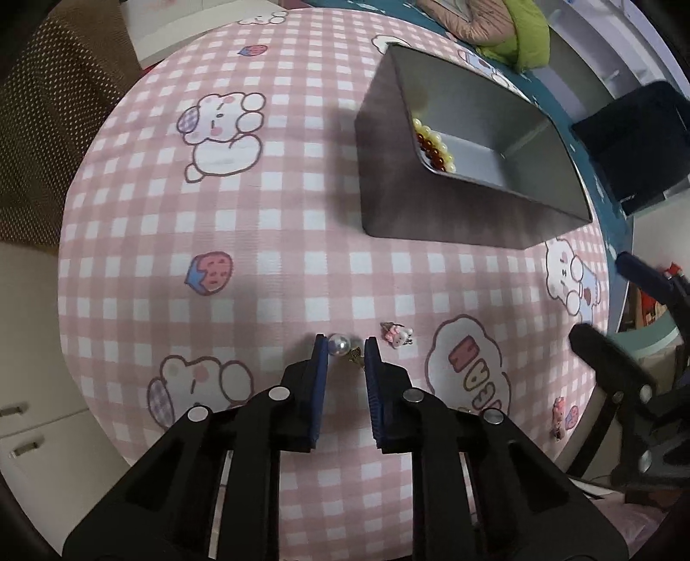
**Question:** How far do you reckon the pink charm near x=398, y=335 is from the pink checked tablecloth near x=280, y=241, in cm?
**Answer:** Close to 8.0 cm.

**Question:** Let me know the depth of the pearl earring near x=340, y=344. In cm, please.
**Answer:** It's roughly 12.9 cm from the lens.

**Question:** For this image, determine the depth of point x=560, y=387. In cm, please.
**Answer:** Roughly 16.5 cm from the viewpoint.

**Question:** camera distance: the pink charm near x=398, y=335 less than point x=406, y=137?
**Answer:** nope

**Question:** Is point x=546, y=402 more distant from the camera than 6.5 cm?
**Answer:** yep

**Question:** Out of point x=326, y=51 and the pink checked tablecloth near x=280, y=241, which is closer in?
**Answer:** It's the pink checked tablecloth near x=280, y=241.

